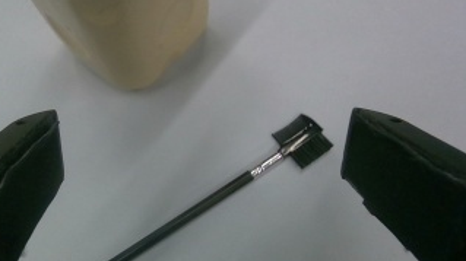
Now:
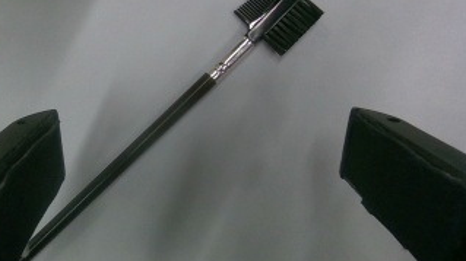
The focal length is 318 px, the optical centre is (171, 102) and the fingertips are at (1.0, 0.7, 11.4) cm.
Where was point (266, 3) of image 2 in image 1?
[294, 133]
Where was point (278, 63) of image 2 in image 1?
[300, 174]
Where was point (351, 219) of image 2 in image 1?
out of view
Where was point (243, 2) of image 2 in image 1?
[278, 129]
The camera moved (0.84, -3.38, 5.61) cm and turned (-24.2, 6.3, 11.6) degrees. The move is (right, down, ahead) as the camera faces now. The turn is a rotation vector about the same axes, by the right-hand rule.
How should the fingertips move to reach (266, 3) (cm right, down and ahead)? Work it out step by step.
Match in image 1: (294, 133)
Lens distortion: small
Corrected for the turn = (294, 133) rotated by (24.2, -6.3, -11.6) degrees = (251, -26)
Shift in y = -26 − 3 = -29 px
Pixels from centre = -26 − 102 = -128 px
Depth = (focal length × move down − pixels from centre × move ahead) / shift = (318 × (-3.38) − (-128) × 5.61) / (-29) = (-1074.84 − (-718.08)) / (-29) = -356.76 / (-29) = 12.3 cm
Right of the camera = (x − centre x) × depth / focal length = (266 − 171) × 12.3 / 318 = 3.7 cm
Down from the camera = (y − centre y) × depth / focal length = (3 − 102) × 12.3 / 318 = -3.8 cm
Offset = (right, down, depth) − fingertips = (3.7, -3.8, 12.3) − (1.0, 0.7, 11.4) = (2.7, -4.5, 0.9) cm
Between the fingers? no
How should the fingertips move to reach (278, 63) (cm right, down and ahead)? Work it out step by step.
Match in image 1: (300, 174)
Lens distortion: small
Corrected for the turn = (300, 174) rotated by (24.2, -6.3, -11.6) degrees = (260, 15)
Shift in y = 15 − 63 = -48 px
Pixels from centre = 15 − 102 = -87 px
Depth = (focal length × move down − pixels from centre × move ahead) / shift = (318 × (-3.38) − (-87) × 5.61) / (-48) = (-1074.84 − (-488.07)) / (-48) = -586.77 / (-48) = 12.2 cm
Right of the camera = (x − centre x) × depth / focal length = (278 − 171) × 12.2 / 318 = 4.1 cm
Down from the camera = (y − centre y) × depth / focal length = (63 − 102) × 12.2 / 318 = -1.5 cm
Offset = (right, down, depth) − fingertips = (4.1, -1.5, 12.2) − (1.0, 0.7, 11.4) = (3.1, -2.2, 0.8) cm
Between the fingers? no
